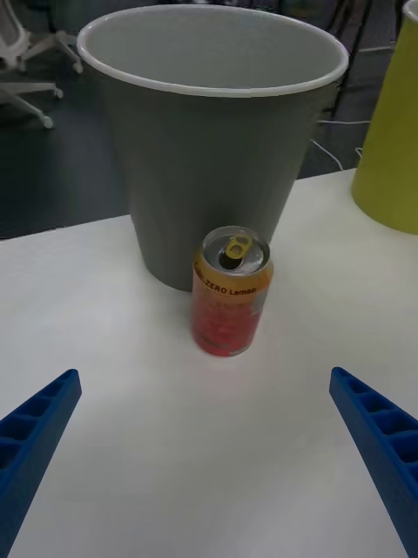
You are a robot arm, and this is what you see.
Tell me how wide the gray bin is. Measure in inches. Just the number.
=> 6.7
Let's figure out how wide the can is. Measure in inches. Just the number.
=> 2.3
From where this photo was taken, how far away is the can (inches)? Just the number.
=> 9.9
